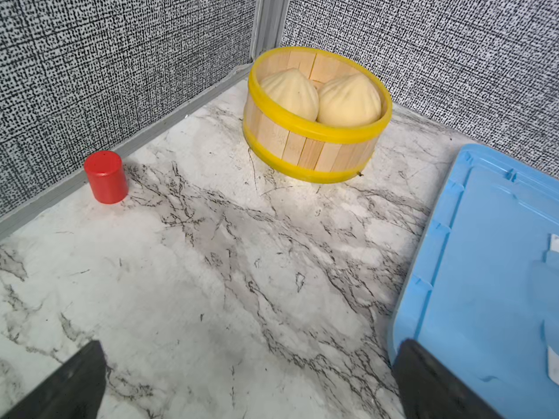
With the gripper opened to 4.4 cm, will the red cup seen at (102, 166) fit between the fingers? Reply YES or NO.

YES

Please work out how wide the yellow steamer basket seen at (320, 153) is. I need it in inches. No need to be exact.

Looks like 5 in.

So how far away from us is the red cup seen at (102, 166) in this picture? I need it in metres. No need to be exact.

Looks like 0.25 m.

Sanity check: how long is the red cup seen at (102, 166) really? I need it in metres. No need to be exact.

I'd say 0.04 m.

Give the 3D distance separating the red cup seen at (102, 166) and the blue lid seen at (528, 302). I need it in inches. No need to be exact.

Best guess: 15 in.

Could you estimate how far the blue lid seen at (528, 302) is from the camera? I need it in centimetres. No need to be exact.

The camera is 26 cm from the blue lid seen at (528, 302).

